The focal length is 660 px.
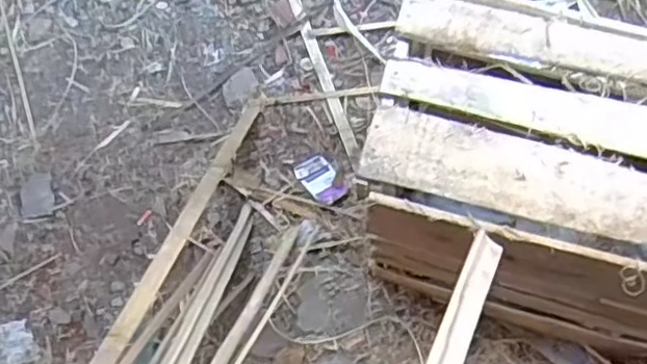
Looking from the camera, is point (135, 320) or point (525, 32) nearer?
point (135, 320)

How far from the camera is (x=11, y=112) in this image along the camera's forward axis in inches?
53.20

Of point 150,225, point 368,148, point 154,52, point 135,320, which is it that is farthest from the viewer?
point 154,52

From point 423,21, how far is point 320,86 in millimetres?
465

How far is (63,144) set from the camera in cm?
131.6

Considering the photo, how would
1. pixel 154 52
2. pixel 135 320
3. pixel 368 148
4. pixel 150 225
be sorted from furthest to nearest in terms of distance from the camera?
pixel 154 52
pixel 150 225
pixel 368 148
pixel 135 320

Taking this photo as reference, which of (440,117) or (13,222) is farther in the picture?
(13,222)

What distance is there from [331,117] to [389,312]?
1.311ft

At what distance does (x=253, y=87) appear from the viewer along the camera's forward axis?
4.374 feet

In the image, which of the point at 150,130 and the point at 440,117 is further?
the point at 150,130

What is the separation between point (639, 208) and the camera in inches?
30.10

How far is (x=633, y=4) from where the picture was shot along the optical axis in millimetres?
1394

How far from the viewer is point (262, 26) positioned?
4.555 ft

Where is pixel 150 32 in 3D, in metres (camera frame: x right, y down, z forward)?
(-0.368, -0.318, 1.405)

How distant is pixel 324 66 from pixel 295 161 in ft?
0.710

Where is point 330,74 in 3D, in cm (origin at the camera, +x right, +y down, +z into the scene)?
(1.4, -21.8, 133.5)

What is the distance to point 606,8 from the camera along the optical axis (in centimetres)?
138.2

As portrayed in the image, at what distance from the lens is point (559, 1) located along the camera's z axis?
134.1cm

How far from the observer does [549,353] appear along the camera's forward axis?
44.24 inches

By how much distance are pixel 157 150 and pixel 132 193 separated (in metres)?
0.100

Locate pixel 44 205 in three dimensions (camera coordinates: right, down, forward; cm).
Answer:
(-53.7, 4.5, 127.0)

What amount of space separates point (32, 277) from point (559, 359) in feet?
3.127

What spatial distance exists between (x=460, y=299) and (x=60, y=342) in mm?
855
